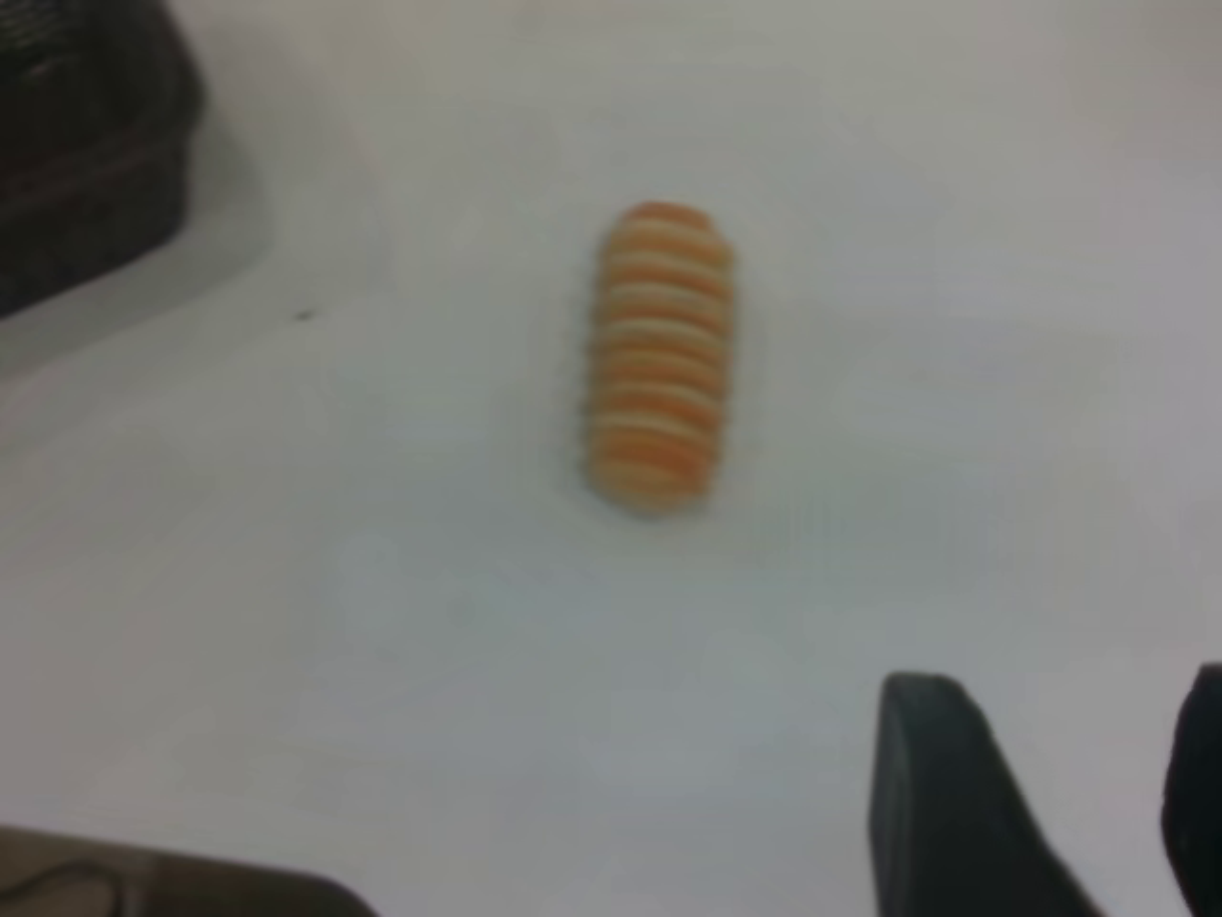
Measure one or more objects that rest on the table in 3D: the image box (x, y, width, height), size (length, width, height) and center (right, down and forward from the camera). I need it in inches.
orange striped bread roll: [588, 203, 145, 311], [5.6, 2.3, 1.7], [0.9, -1.7, 19.8] in

